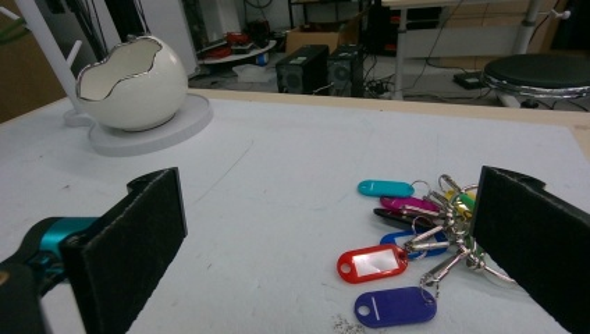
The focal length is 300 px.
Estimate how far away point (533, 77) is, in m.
0.883
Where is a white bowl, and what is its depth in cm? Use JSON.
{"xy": [131, 86], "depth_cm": 33.7}
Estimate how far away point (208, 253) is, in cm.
23.1
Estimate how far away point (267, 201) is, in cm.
27.4
